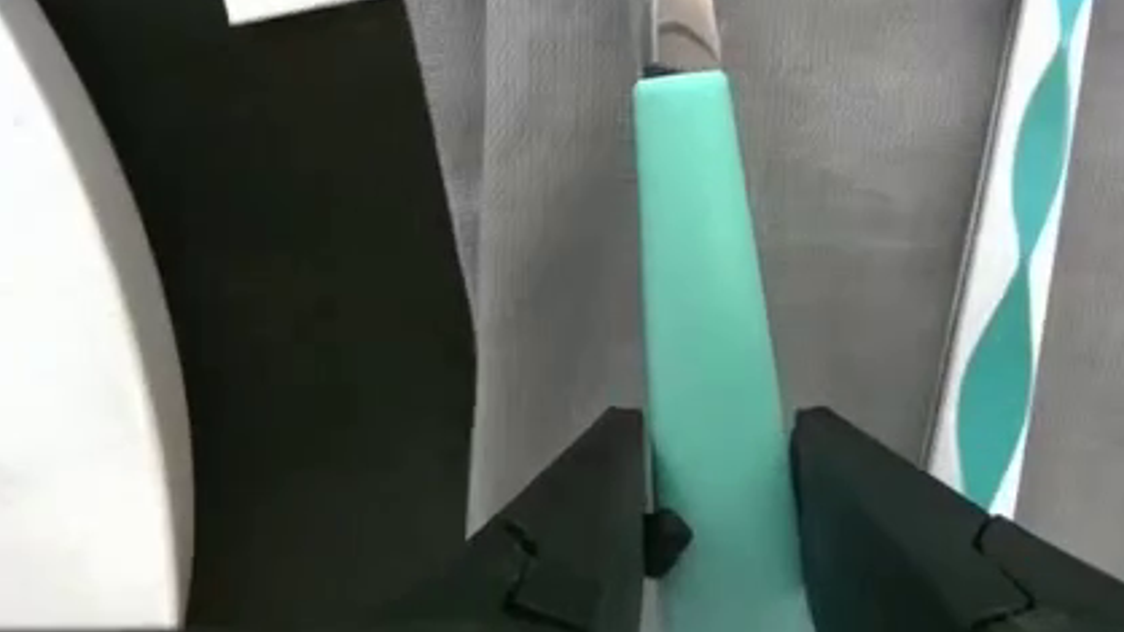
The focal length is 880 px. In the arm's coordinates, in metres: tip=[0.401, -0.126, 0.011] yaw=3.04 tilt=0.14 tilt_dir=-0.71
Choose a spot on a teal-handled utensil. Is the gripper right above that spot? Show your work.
Teal-handled utensil: pixel (708, 310)
Going straight down, the gripper lands at: (742, 459)
Error right in the picture ≈ -0.004 m
Error up in the picture ≈ 0.020 m
Picture right, in the arm's axes = (cos(yaw), sin(yaw)) = (cos(3.04), sin(3.04)) = (-0.995, 0.101)
Picture up, in the arm's axes = (-sin(yaw), cos(yaw)) = (-0.101, -0.995)
Move = error right × picture right + error up × picture up = -0.004 × (-0.995, 0.101) + 0.020 × (-0.101, -0.995) = (0.002, -0.020) m
New position = tip + move = (0.401, -0.126) + (0.002, -0.020) = (0.403, -0.146) m
Length of the move = √(0.002² + (-0.020)²) = 0.02010 m
Lined up (within 0.02 m)? 0.02010 ≥ 0.02, so no
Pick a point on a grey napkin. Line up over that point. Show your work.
Grey napkin: pixel (845, 122)
Going straight down, the gripper lands at: (742, 459)
Error right in the picture ≈ 0.012 m
Error up in the picture ≈ 0.040 m
Picture right, in the arm's axes = (cos(yaw), sin(yaw)) = (cos(3.04), sin(3.04)) = (-0.995, 0.101)
Picture up, in the arm's axes = (-sin(yaw), cos(yaw)) = (-0.101, -0.995)
Move = error right × picture right + error up × picture up = 0.012 × (-0.995, 0.101) + 0.040 × (-0.101, -0.995) = (-0.016, -0.039) m
New position = tip + move = (0.401, -0.126) + (-0.016, -0.039) = (0.385, -0.165) m
Length of the move = √((-0.016)² + (-0.039)²) = 0.042 m
Lined up to begin with (within 0.02 m)? 0.042 ≥ 0.02, so no
